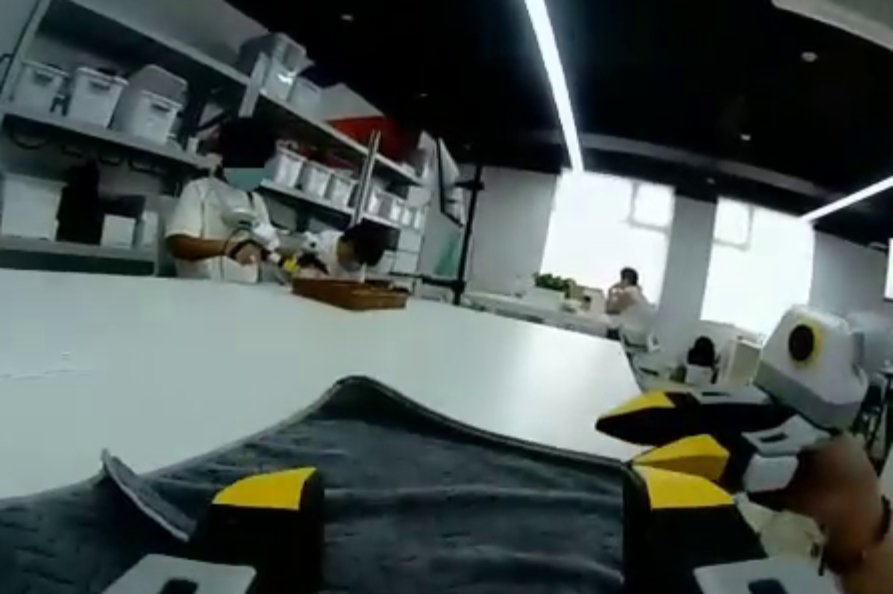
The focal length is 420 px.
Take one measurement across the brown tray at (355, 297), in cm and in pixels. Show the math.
Physical span ≈ 36.6 cm
Opposite edges: (292, 290), (406, 299)
Apparent span = √((406 − 292)² + (299 − 290)²) = 114 px
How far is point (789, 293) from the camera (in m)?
4.481
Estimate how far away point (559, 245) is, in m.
5.371
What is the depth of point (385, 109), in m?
4.396
